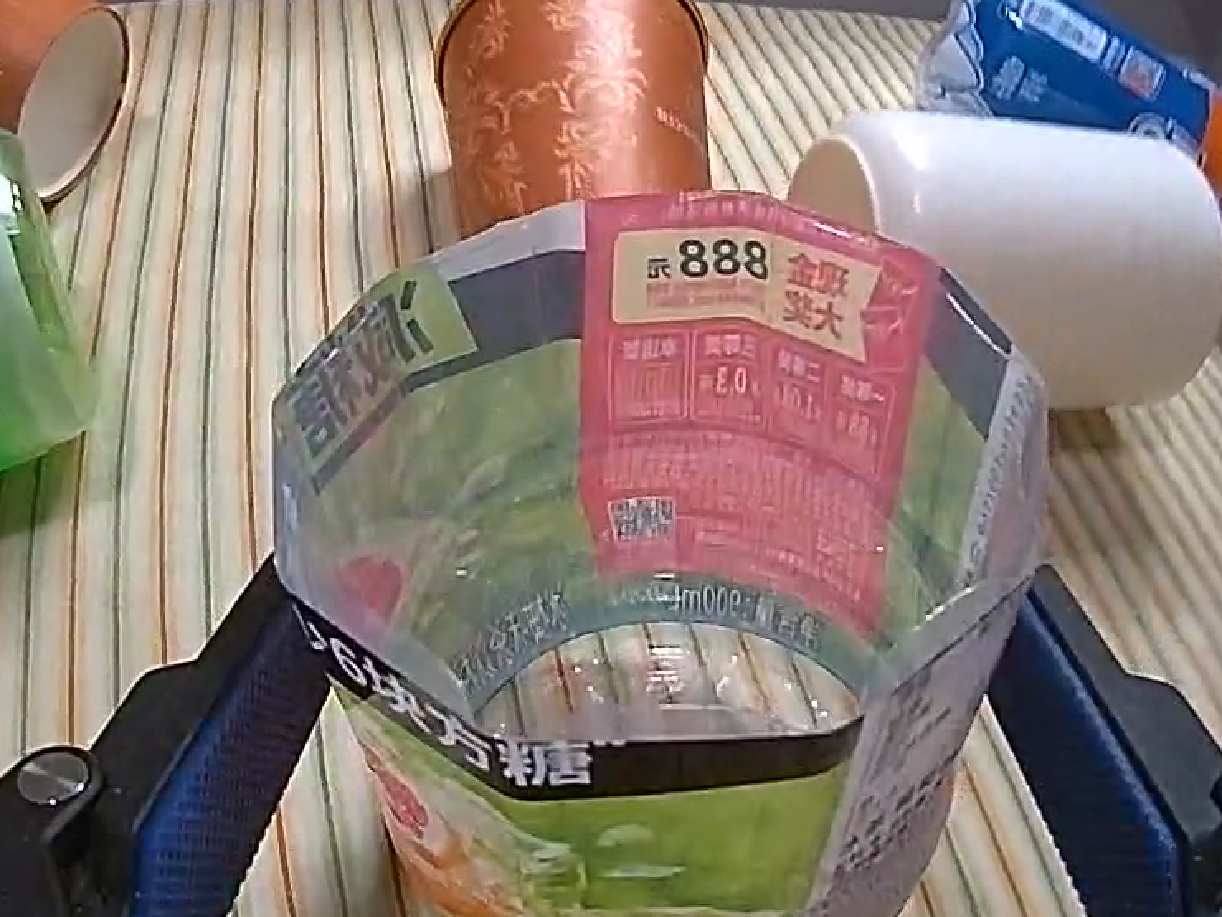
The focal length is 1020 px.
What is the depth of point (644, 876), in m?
0.082
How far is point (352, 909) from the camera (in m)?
0.141
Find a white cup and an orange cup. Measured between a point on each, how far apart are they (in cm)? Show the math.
White cup: at (1090, 243), depth ~ 21.1 cm
Orange cup: at (577, 57), depth ~ 22.1 cm
Offset across the image ~ 12.1 cm
Depth offset = 22.1 - 21.1 = 1.0 cm
Distance = sqrt(offset across the image**2 + depth offset**2) = sqrt(12.1**2 + 1.0**2) = 12.1 cm
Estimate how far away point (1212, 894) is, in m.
0.061
